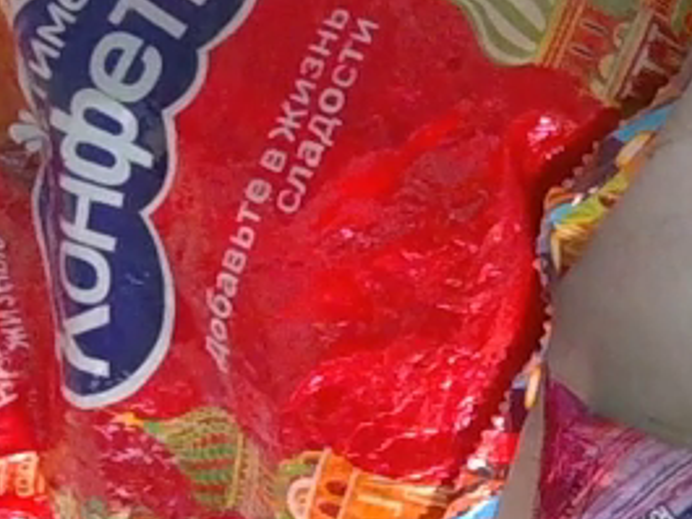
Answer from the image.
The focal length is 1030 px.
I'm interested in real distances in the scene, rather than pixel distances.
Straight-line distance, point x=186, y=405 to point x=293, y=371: three centimetres.
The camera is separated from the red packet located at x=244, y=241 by twenty centimetres.
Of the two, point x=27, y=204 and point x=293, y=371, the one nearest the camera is point x=293, y=371.
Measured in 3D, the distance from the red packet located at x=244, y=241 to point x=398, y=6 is five centimetres.
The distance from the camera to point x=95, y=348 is twenty-two centimetres.
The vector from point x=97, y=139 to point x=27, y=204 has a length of five centimetres.
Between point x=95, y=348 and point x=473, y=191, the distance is nine centimetres.
